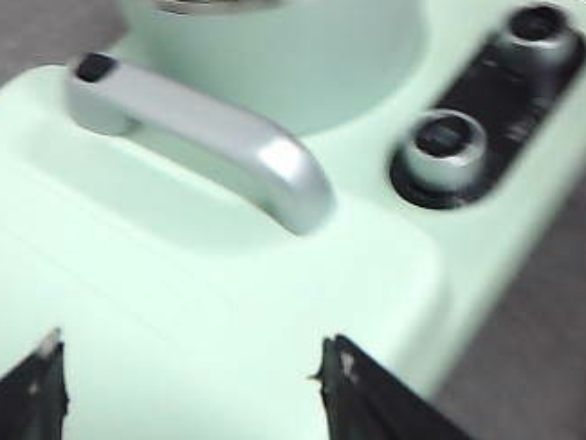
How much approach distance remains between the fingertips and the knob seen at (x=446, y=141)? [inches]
Still 9in.
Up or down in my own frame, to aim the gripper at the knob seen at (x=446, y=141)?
Shift down.
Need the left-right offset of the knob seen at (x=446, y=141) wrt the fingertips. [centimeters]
From here, 11cm to the right.
